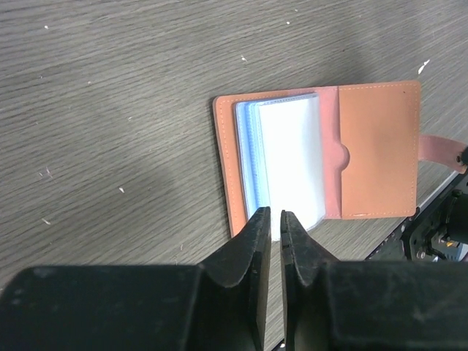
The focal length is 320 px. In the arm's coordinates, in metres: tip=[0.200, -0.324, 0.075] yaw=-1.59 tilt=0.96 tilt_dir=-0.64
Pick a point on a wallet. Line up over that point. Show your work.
Wallet: at (373, 144)
Spot straight below the gripper: (210, 194)
Offset right in the picture ~ 0.113 m
Offset up in the picture ~ 0.030 m
Picture right, in the arm's axes = (cos(yaw), sin(yaw)) = (cos(-1.59), sin(-1.59)) = (-0.019, -1.000)
Picture up, in the arm's axes = (-sin(yaw), cos(yaw)) = (1.000, -0.019)
Move = offset right * picture right + offset up * picture up = 0.113 * (-0.019, -1.000) + 0.030 * (1.000, -0.019) = (0.028, -0.114) m
Goal = tip + move = (0.200, -0.324) + (0.028, -0.114) = (0.228, -0.438) m
Length of the move = sqrt(0.028**2 + (-0.114)**2) = 0.117 m
Lined up before the move (within 0.02 m)? 0.117 >= 0.02, so no
